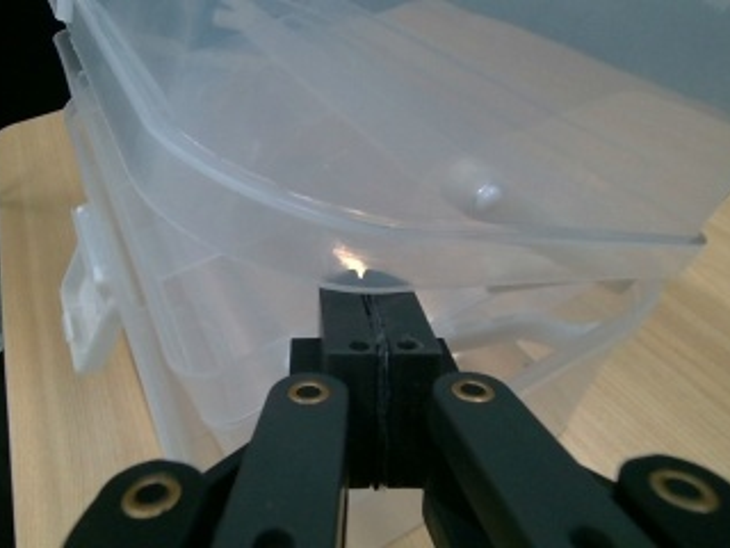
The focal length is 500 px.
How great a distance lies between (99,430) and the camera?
0.259m

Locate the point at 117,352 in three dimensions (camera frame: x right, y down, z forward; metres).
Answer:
(-0.155, 0.049, 0.297)

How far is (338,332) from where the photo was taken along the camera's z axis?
0.084 metres

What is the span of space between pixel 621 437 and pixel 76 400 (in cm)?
29.3

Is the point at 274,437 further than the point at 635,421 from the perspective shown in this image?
No

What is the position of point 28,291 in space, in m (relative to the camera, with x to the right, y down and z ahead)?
(-0.243, 0.012, 0.337)

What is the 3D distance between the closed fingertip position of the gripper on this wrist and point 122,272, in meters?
0.145

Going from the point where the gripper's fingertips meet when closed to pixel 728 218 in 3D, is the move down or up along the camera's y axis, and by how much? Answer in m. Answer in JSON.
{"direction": "up", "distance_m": 0.045}

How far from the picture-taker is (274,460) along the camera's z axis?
0.182 feet

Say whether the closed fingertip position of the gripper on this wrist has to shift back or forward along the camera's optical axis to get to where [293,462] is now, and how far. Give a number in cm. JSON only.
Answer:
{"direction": "back", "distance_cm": 5.7}

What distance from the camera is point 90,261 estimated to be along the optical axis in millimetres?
213

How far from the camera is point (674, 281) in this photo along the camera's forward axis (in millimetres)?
324

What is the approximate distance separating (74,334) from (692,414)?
1.026ft

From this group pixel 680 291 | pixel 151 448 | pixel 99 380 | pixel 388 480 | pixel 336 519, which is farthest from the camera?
pixel 680 291

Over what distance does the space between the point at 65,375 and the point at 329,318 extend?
26.9 centimetres

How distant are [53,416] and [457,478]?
11.14 inches

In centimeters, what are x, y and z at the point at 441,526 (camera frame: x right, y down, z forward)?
(1.0, 3.5, 6.9)

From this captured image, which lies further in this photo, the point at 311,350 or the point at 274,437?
the point at 311,350

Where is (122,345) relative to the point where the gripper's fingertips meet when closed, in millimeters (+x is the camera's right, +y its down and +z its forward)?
(-152, 39, 187)

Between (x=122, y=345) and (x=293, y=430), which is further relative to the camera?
(x=122, y=345)

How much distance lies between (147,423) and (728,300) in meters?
0.344

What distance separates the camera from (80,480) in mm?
240

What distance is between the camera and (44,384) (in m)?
0.280

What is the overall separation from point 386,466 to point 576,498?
3.3 centimetres

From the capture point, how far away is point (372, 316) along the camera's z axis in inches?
3.60

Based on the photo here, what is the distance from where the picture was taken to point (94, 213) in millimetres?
234

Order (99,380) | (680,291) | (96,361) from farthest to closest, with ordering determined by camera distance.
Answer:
1. (680,291)
2. (99,380)
3. (96,361)
